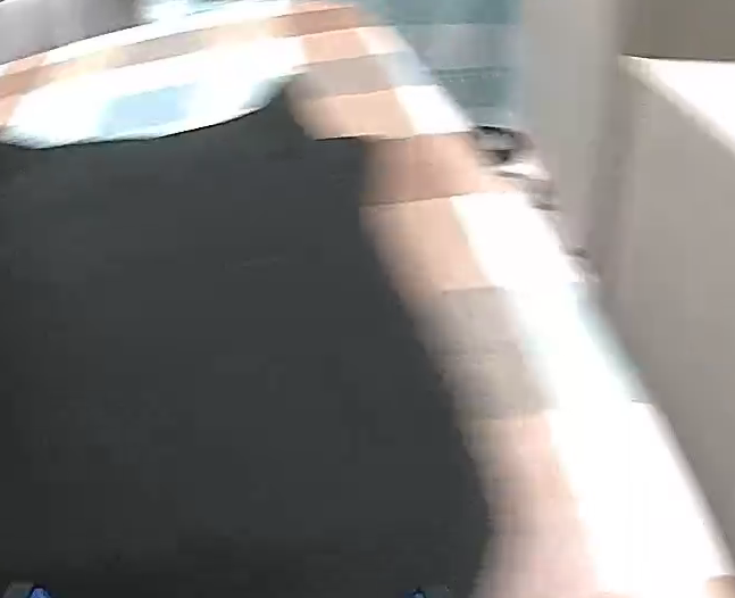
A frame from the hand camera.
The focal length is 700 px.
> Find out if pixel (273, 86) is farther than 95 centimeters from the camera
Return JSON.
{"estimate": false}
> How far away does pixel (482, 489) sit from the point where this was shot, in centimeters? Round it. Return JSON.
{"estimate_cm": 18}
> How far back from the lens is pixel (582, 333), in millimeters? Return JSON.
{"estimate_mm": 239}
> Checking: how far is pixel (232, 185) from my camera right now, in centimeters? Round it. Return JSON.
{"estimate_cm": 30}
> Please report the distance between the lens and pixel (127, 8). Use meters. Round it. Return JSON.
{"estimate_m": 1.43}
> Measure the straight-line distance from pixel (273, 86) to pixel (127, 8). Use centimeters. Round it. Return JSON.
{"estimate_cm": 125}
